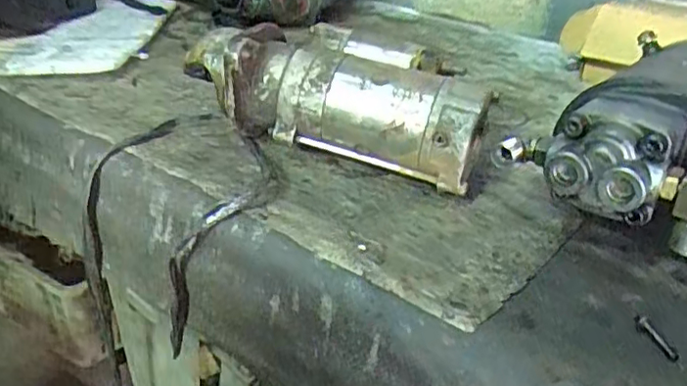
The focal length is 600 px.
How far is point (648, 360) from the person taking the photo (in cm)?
32.2

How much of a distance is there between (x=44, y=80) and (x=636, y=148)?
0.586m

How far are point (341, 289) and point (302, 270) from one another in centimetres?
3.1

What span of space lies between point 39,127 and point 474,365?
0.455m

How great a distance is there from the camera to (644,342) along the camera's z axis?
0.336 meters

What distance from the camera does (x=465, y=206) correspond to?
45.6cm

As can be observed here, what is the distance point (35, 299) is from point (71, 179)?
1.359 feet

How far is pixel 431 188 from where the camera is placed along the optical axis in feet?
1.545

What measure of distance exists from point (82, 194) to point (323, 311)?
0.872 ft

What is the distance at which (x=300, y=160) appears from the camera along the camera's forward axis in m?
0.505

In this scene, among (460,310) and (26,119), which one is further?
(26,119)

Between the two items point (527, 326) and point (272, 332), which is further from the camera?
point (272, 332)

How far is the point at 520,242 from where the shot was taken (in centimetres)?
42.0

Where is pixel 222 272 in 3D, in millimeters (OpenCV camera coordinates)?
(-86, 57, 424)

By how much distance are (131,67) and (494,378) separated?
1.780 ft

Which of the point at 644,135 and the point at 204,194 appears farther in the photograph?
the point at 204,194

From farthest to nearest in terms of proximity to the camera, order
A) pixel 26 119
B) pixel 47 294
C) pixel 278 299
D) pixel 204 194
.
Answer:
pixel 47 294
pixel 26 119
pixel 204 194
pixel 278 299

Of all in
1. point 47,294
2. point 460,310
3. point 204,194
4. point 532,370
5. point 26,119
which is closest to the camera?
point 532,370

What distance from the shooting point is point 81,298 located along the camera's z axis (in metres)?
0.775

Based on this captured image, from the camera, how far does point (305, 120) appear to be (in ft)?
1.575

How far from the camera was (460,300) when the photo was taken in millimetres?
352

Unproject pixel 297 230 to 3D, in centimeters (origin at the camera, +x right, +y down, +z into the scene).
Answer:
(-3.2, 2.6, 40.7)

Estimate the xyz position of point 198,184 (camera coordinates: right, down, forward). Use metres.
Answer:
(-0.111, -0.006, 0.456)
